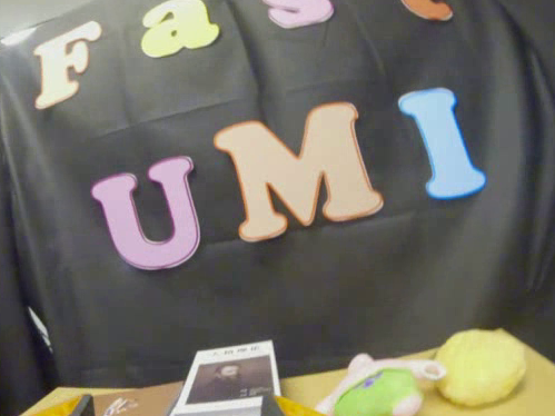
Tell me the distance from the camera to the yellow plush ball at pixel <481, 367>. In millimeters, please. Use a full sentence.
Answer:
The depth at the yellow plush ball at pixel <481, 367> is 488 mm.
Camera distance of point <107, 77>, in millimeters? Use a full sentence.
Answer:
By my estimate, point <107, 77> is 977 mm from the camera.
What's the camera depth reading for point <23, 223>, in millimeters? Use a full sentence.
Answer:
The depth of point <23, 223> is 943 mm.
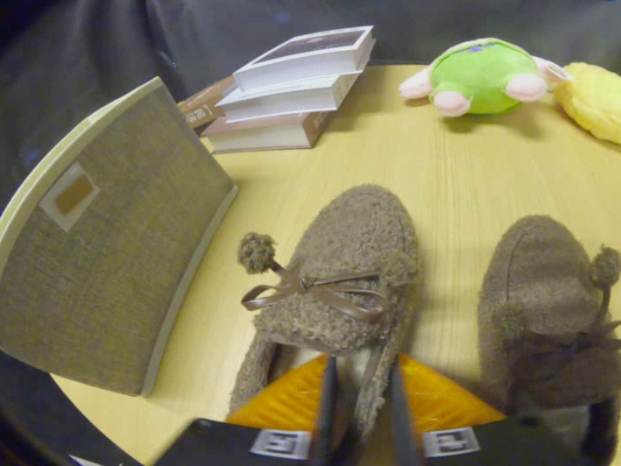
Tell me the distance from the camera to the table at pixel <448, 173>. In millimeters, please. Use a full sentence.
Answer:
The depth at the table at pixel <448, 173> is 249 mm.
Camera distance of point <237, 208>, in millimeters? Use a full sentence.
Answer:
By my estimate, point <237, 208> is 310 mm from the camera.
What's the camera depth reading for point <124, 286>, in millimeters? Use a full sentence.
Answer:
The depth of point <124, 286> is 190 mm.
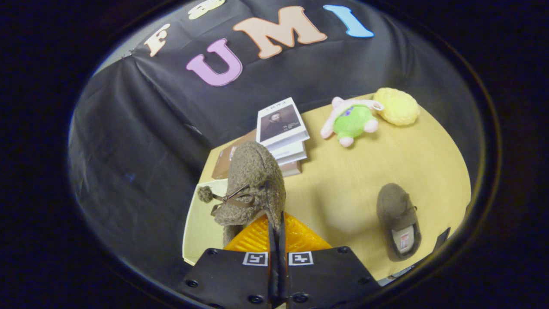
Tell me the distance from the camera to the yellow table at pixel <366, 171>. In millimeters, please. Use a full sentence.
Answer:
The depth at the yellow table at pixel <366, 171> is 328 mm.
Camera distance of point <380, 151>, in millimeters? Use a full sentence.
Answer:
By my estimate, point <380, 151> is 336 mm from the camera.
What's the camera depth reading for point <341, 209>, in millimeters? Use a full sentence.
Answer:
The depth of point <341, 209> is 302 mm.
